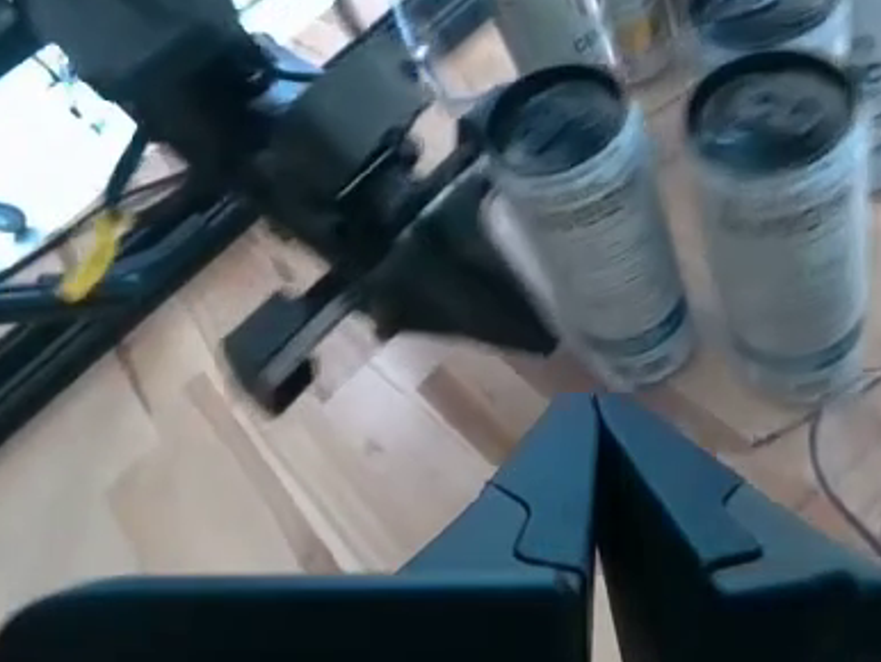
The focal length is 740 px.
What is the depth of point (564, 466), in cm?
7.9
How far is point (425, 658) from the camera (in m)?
0.035
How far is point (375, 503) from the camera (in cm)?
38.3
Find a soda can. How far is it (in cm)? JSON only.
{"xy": [574, 176], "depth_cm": 25.3}
